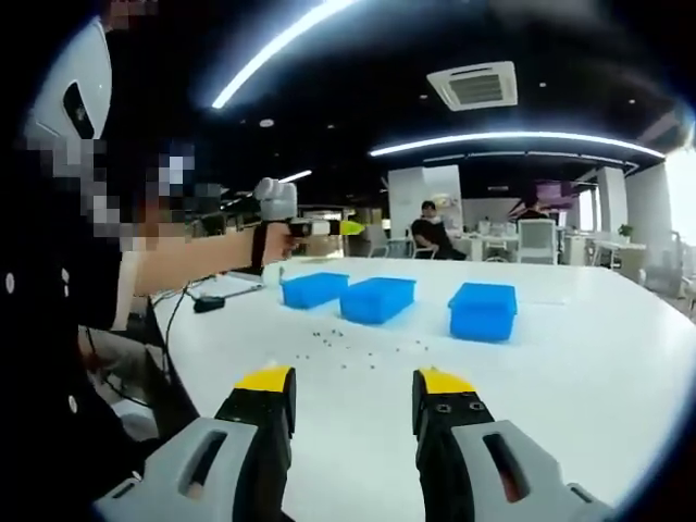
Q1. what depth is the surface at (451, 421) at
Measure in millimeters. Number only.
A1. 62

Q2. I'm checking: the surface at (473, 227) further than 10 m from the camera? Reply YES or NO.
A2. NO

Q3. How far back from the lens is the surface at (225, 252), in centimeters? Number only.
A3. 31

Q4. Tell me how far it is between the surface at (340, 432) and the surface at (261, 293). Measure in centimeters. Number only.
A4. 61

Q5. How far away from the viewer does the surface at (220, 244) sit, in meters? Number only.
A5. 0.30

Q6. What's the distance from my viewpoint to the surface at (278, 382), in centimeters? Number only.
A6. 9

